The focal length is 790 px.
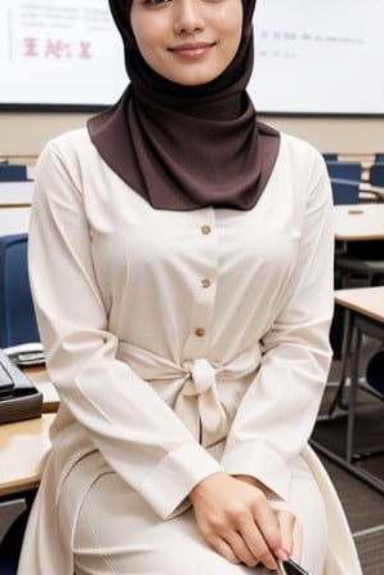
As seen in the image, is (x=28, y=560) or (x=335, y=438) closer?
(x=28, y=560)

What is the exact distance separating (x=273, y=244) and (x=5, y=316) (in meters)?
1.21

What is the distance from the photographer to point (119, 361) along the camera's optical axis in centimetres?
137

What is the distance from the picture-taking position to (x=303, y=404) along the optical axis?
1432mm

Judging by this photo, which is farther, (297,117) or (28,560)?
(297,117)

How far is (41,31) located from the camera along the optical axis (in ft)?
27.0

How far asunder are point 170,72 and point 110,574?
83 cm

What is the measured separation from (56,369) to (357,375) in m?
1.86

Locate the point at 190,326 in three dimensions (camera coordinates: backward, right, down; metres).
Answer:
(-1.38, 0.00, 0.07)

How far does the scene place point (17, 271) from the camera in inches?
94.0

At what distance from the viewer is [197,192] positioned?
1.35 m

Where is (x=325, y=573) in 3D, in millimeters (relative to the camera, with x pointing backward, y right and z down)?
(-1432, 245, 524)

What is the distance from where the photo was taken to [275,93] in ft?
31.3

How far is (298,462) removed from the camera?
1.46 metres

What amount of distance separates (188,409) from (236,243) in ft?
1.01

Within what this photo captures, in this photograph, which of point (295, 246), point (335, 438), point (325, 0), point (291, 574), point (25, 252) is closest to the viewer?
point (291, 574)

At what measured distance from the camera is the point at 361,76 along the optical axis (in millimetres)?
10043

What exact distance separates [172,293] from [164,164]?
0.22 m

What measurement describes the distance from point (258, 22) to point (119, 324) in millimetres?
8359

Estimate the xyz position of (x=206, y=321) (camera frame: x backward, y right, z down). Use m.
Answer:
(-1.38, 0.03, 0.06)

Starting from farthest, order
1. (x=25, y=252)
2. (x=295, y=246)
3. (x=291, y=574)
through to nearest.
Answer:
(x=25, y=252)
(x=295, y=246)
(x=291, y=574)

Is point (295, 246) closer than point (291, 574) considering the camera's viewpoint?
No

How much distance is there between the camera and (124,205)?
1344 millimetres
